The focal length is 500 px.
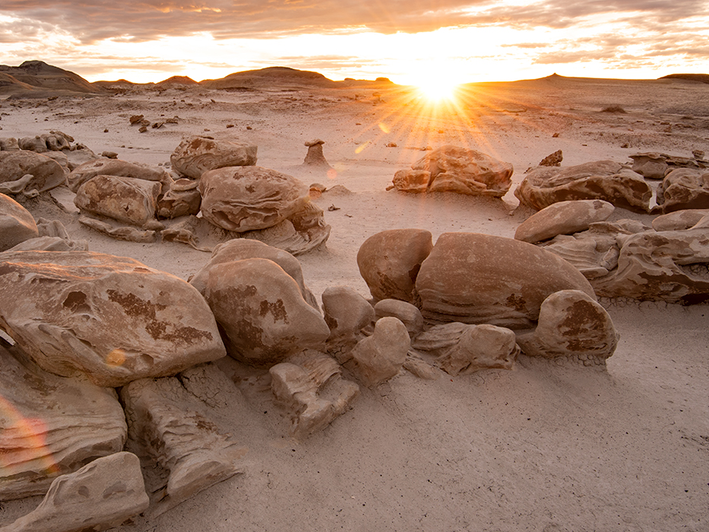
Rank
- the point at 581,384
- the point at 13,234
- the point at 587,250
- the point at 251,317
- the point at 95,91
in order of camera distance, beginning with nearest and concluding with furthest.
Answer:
the point at 251,317 → the point at 581,384 → the point at 13,234 → the point at 587,250 → the point at 95,91

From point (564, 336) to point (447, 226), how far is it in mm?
4603

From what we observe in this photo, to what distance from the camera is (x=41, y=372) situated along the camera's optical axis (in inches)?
92.6

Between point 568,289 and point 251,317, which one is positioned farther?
point 568,289

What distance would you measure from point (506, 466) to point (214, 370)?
66.7 inches

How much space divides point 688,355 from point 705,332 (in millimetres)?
437

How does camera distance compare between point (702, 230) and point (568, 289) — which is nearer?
point (568, 289)

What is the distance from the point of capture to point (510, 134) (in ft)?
58.4

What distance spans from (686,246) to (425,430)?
10.8 ft

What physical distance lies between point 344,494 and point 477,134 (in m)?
16.3

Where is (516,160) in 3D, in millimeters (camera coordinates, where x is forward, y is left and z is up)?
(13921, -4121, 2829)

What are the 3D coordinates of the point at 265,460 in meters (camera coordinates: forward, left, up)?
(2.63, 0.48, -1.01)

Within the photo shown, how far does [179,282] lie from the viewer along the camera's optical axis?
2.77 metres

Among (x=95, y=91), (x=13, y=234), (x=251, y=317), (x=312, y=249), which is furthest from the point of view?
(x=95, y=91)

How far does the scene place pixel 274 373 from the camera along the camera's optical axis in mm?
2974

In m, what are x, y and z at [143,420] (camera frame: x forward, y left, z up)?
(2.50, 1.11, -0.80)

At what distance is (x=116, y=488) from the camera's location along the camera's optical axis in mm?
2057

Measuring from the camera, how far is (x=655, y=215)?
8.16m

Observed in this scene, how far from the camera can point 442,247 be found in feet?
12.9

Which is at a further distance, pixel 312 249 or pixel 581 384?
pixel 312 249

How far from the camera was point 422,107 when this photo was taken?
84.2 feet

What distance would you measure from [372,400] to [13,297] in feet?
7.01

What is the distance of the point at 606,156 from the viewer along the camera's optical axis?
556 inches
